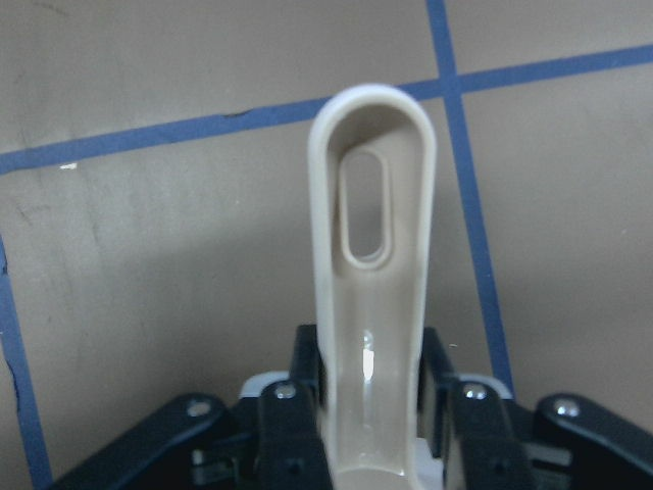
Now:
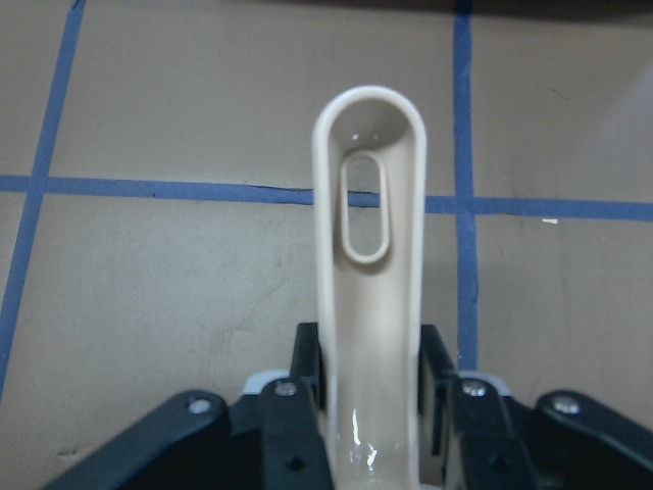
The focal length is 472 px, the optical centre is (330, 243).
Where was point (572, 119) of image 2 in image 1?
[80, 37]
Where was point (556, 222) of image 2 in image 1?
[75, 166]
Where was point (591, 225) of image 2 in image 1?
[114, 160]
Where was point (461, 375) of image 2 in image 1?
on the gripper
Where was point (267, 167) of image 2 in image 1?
out of view
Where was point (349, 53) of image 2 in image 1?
out of view
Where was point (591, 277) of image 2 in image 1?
[120, 218]
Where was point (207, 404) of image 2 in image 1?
on the gripper
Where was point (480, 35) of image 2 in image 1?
out of view
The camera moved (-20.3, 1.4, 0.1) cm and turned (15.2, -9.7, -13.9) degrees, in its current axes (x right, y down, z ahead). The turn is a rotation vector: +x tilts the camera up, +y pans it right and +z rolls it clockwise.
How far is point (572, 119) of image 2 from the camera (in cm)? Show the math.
In image 1: (80, 37)
Lens distortion: small
Corrected for the turn = (80, 37) rotated by (-15.2, 9.7, 13.9) degrees = (224, 144)
Disparity in x = 224 - 572 = -348 px
Pixels from centre = 224 - 330 = -106 px
Depth = (focal length · move right - pixels from centre · move ahead) / disparity = (472 · (-20.3) - (-106) · 0.1) / (-348) = (-9581.6 - (-10.6)) / (-348) = -9571 / (-348) = 27.5 cm
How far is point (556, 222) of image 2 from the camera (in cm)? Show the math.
In image 1: (75, 166)
Lens distortion: small
Corrected for the turn = (75, 166) rotated by (-15.2, 9.7, 13.9) degrees = (183, 247)
Disparity in x = 183 - 556 = -373 px
Pixels from centre = 183 - 330 = -147 px
Depth = (focal length · move right - pixels from centre · move ahead) / disparity = (472 · (-20.3) - (-147) · 0.1) / (-373) = (-9581.6 - (-14.7)) / (-373) = -9566.9 / (-373) = 25.6 cm
